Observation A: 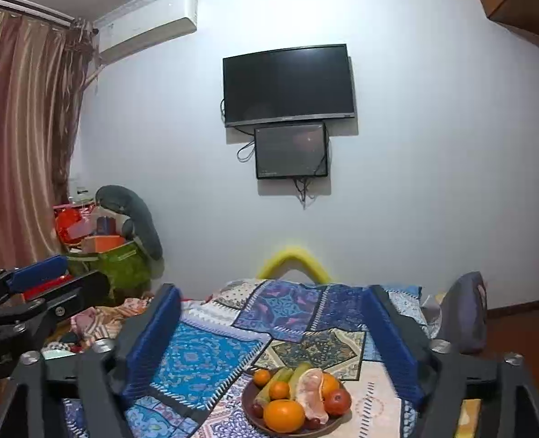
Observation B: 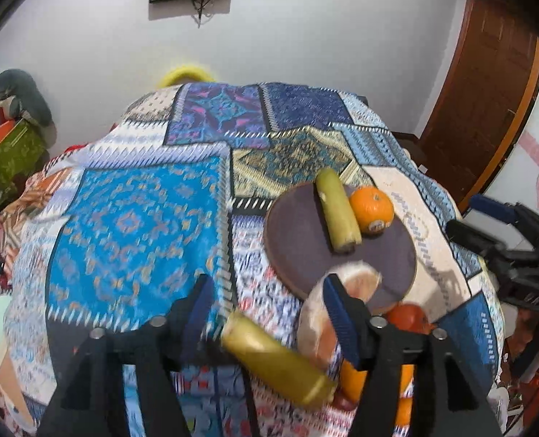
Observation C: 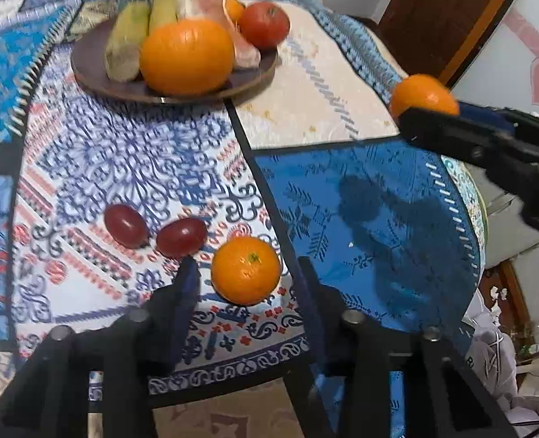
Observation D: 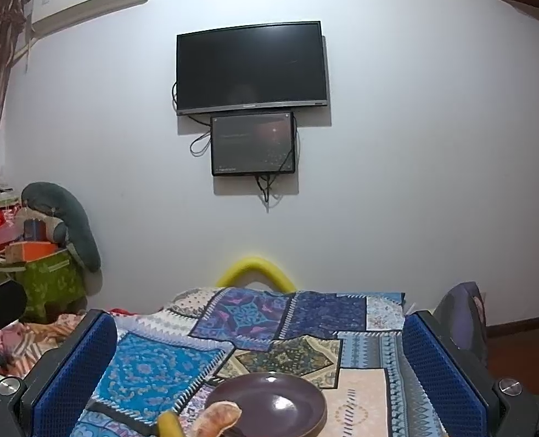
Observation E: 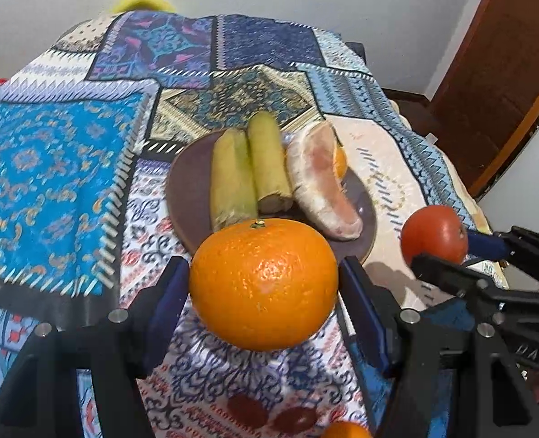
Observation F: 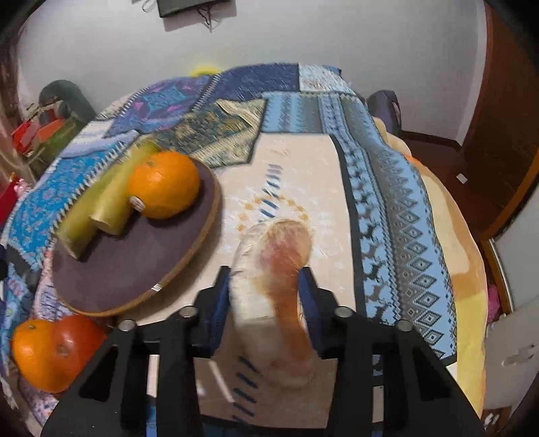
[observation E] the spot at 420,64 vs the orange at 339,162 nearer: the orange at 339,162
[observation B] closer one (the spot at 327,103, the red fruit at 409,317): the red fruit at 409,317
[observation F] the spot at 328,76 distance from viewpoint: 1 ft
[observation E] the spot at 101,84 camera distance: 1 ft
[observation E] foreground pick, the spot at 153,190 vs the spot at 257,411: the spot at 257,411
